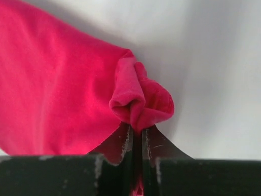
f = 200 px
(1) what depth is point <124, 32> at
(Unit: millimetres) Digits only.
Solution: 189
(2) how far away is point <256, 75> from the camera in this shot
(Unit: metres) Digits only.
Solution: 0.156
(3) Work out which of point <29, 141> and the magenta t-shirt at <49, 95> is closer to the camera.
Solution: magenta t-shirt at <49, 95>
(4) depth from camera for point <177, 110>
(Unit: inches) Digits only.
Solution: 7.4
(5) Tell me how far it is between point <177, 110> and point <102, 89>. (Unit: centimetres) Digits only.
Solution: 7.5
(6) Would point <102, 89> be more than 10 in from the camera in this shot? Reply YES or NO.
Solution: NO
